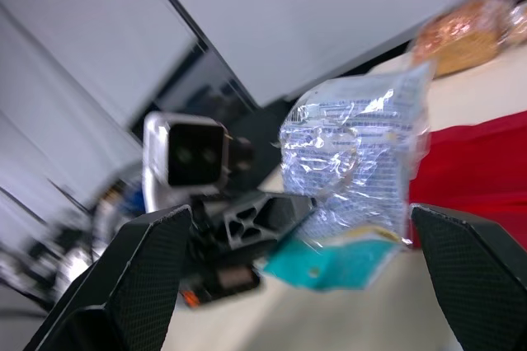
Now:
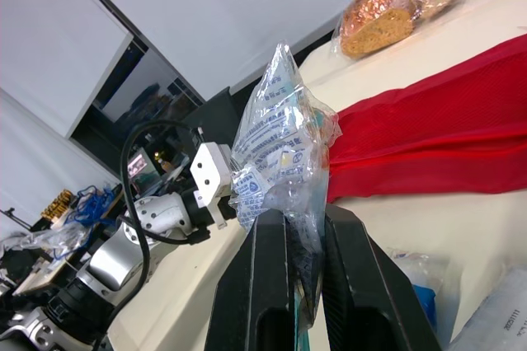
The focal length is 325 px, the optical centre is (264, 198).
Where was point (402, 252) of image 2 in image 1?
hidden
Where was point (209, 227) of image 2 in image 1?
hidden
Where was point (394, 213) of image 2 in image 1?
hidden
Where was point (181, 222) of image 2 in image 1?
moved
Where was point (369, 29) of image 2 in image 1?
[447, 50]
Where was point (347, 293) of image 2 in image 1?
on the gripper
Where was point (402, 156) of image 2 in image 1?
[482, 197]
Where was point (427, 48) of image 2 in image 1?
[513, 76]
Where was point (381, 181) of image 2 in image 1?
hidden
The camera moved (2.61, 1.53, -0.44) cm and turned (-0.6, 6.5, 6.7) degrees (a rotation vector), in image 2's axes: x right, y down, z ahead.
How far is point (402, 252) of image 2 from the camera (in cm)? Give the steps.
In image 1: hidden, so can't triangulate
Estimated depth ~ 25.0 cm
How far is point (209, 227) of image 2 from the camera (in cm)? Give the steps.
In image 1: hidden, so can't triangulate
Estimated depth ~ 56.1 cm
